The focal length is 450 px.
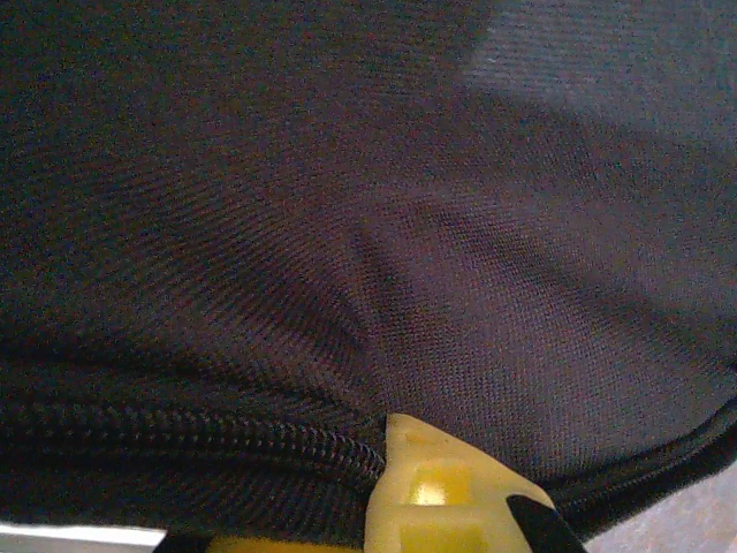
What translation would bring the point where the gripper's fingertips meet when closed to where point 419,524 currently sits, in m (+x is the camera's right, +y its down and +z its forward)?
(0.006, -0.003, -0.035)

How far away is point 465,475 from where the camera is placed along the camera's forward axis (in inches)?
2.78

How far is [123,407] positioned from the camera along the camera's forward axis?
0.060 metres

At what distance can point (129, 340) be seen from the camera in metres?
0.069

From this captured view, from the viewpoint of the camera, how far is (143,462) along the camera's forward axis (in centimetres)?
6.0

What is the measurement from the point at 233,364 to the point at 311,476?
2.2cm

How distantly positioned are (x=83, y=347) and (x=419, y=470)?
0.054 m

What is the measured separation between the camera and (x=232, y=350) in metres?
0.077

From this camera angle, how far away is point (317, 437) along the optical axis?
7.1cm

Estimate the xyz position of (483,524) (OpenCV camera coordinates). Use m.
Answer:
(0.016, 0.032, 0.058)

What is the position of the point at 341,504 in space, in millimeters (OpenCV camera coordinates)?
(-3, 32, 63)

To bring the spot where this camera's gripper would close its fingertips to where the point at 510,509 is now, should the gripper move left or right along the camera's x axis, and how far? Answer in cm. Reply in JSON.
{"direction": "right", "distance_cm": 1.9}

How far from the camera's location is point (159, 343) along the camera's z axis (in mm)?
71

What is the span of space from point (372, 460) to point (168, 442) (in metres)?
0.031

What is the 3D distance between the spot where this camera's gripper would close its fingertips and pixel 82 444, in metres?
0.054

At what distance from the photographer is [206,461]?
64mm

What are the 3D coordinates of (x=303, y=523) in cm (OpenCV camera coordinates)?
(-0.8, 3.2, 5.9)

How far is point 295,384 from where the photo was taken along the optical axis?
80 millimetres
